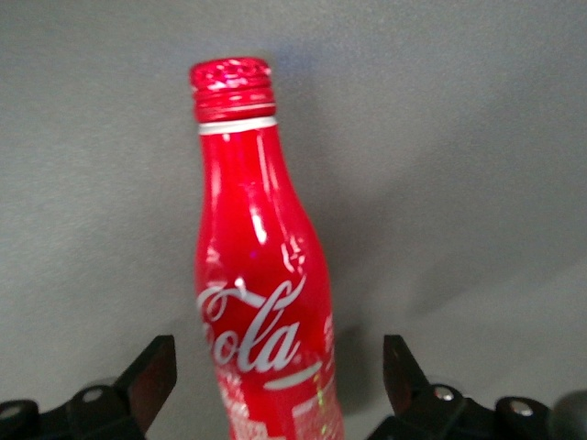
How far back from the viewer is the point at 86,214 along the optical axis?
5.59 inches

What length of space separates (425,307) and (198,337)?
10.7 centimetres

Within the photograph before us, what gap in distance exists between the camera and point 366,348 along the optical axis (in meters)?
0.17

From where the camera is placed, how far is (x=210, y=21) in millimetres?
125

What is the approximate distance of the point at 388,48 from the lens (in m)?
0.13

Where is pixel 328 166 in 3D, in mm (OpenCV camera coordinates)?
(13, -22, 144)

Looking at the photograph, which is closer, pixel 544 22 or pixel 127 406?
pixel 127 406

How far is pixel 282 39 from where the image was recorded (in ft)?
0.42

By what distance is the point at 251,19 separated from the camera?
0.414 ft

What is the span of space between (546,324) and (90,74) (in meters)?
0.23

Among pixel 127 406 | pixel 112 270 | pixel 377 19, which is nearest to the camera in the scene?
pixel 127 406

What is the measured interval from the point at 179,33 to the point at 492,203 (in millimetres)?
143

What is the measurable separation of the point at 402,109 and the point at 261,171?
2.49 inches

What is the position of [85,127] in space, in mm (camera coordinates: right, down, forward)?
(-80, -35, 133)

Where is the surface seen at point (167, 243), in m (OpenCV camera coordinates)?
(-0.055, 0.010, 0.149)

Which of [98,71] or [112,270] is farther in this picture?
[112,270]

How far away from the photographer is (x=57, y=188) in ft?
0.45

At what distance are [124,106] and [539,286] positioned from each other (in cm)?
19.7

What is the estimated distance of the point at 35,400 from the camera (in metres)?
0.17

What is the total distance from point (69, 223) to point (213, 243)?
2.70 inches

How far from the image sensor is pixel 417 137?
0.14 metres

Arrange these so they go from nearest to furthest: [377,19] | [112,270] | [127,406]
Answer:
[127,406]
[377,19]
[112,270]
